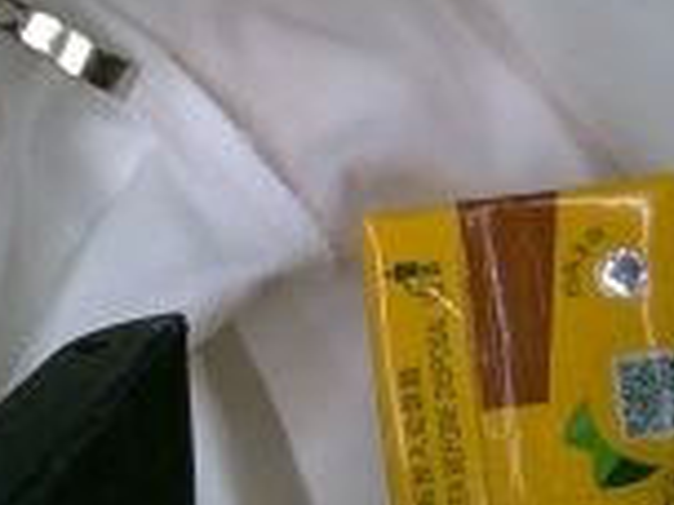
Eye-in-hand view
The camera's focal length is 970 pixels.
In terms of distance from the camera, by what margin does the spot at x=219, y=334 exceed the spot at x=410, y=476? -> About 11.3 centimeters.
